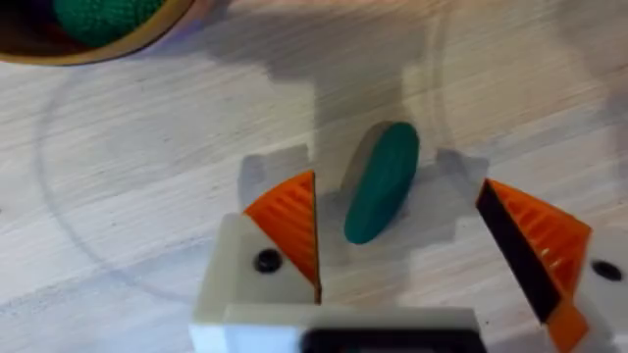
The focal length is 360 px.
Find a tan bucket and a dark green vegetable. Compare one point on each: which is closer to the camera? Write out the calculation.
Tan bucket: at (108, 51), depth ~ 13.3 cm
Dark green vegetable: at (382, 192), depth ~ 23.4 cm
Compare the depths: 13.3 < 23.4
Closer to the camera: tan bucket
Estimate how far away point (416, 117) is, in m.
0.249
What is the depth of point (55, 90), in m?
0.225
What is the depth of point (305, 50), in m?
0.231
